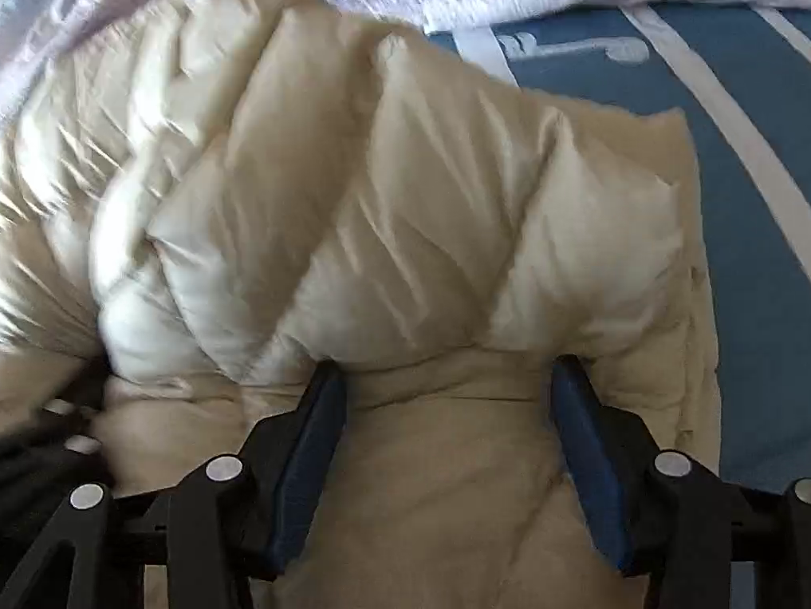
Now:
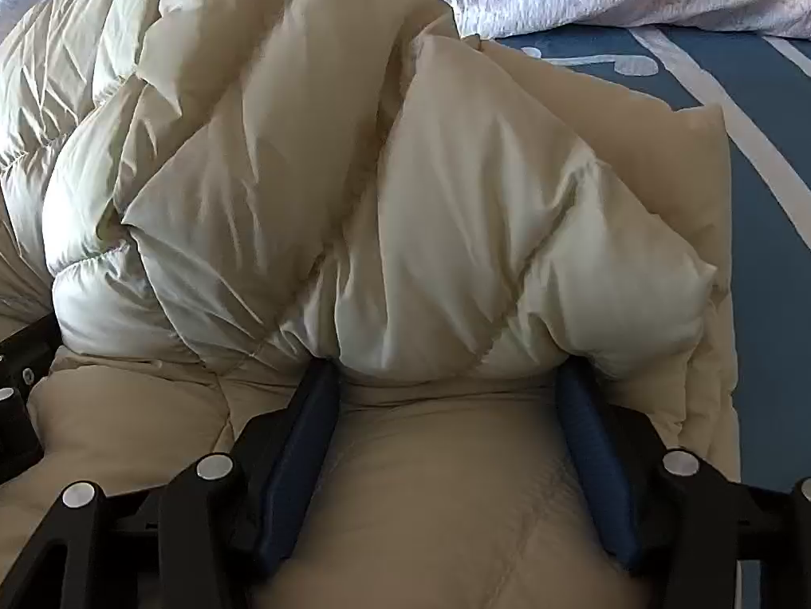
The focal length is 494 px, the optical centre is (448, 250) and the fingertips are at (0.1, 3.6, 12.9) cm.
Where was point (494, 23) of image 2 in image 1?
[488, 11]
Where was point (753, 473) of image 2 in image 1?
[728, 447]
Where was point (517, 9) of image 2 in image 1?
out of view
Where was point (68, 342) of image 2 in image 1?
[114, 366]
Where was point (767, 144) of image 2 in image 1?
[751, 129]
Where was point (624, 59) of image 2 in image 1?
[616, 43]
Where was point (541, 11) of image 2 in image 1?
out of view
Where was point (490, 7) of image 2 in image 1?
out of view
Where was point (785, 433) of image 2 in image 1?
[756, 411]
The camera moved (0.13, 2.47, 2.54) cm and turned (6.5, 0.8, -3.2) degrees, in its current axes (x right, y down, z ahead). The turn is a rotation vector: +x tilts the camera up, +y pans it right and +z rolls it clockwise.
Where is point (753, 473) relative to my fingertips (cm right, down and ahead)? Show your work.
Match in image 1: (728, 447)
Lens distortion: too large to triangulate
Depth ≈ 11.8 cm
Right of the camera ≈ 9.3 cm
Down from the camera ≈ 6.8 cm
Offset = (right, down, depth) − fingertips = (9.3, 6.8, 11.8) − (0.1, 3.6, 12.9) = (9.2, 3.2, -1.1) cm
Between the fingers? no
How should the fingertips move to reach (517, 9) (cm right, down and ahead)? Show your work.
Match in image 1: out of view, so can't triangulate
Depth ≈ 29.9 cm
Right of the camera ≈ 4.5 cm
Down from the camera ≈ -16.0 cm
Offset = (right, down, depth) − fingertips = (4.5, -16.0, 29.9) − (0.1, 3.6, 12.9) = (4.4, -19.6, 17.0) cm
Between the fingers? no
